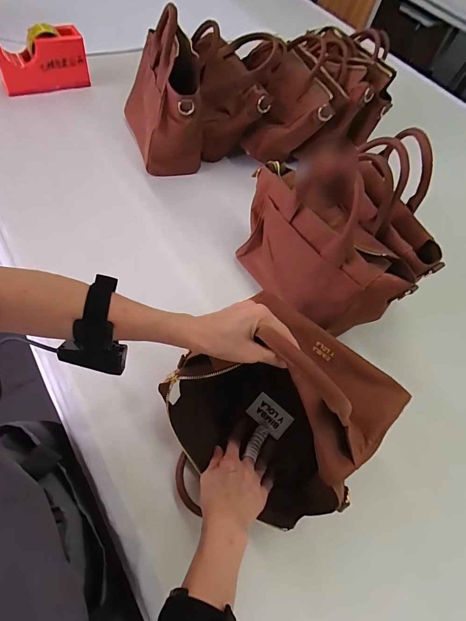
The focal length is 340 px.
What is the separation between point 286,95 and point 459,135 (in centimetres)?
41.2

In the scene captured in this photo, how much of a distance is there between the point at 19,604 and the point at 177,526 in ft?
0.81

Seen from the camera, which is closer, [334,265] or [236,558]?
[236,558]

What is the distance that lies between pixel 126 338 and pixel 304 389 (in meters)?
0.19

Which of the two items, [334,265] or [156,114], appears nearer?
[334,265]

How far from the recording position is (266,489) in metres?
0.42

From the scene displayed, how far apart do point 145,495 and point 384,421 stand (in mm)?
307

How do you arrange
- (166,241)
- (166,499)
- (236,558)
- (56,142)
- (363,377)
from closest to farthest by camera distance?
(236,558) < (166,499) < (363,377) < (166,241) < (56,142)

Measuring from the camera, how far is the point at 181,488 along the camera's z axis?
1.371 feet

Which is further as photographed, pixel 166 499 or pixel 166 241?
pixel 166 241

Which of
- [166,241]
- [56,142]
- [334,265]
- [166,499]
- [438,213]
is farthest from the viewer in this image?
[56,142]

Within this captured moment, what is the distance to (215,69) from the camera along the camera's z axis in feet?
2.68

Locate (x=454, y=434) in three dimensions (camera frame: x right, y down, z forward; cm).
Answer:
(33.6, 19.7, 56.0)

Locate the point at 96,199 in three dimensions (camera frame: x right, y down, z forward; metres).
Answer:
(-0.339, -0.266, 0.831)

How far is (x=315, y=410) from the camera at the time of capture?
369mm

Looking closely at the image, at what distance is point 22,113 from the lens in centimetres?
90.9

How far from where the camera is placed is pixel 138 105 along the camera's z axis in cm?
82.8

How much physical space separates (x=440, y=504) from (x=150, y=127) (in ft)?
2.65

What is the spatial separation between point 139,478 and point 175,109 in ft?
2.11

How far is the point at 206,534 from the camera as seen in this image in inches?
12.82

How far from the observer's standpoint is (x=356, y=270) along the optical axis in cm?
50.8

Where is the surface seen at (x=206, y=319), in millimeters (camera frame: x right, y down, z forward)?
(-30, 12, 357)

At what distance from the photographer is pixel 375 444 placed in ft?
1.28
